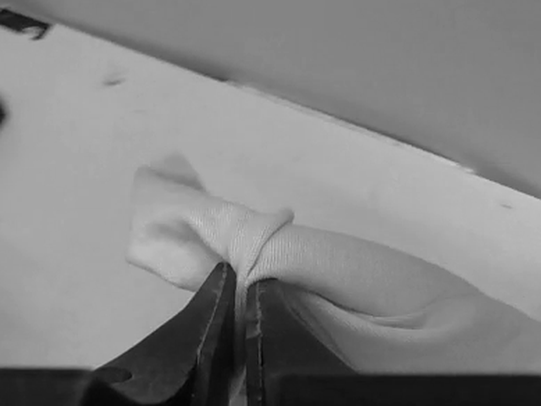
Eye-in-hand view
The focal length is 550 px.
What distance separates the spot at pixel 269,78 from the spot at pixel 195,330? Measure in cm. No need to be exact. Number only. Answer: 58
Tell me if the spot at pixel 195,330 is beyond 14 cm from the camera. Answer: Nope
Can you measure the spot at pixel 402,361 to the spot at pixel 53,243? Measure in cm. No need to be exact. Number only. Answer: 56
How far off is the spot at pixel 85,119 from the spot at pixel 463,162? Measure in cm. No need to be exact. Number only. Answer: 47
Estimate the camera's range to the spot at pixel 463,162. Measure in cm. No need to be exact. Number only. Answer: 59
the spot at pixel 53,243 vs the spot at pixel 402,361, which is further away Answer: spot at pixel 53,243
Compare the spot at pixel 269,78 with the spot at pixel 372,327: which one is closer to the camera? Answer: spot at pixel 372,327
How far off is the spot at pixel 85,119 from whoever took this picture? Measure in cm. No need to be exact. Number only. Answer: 70
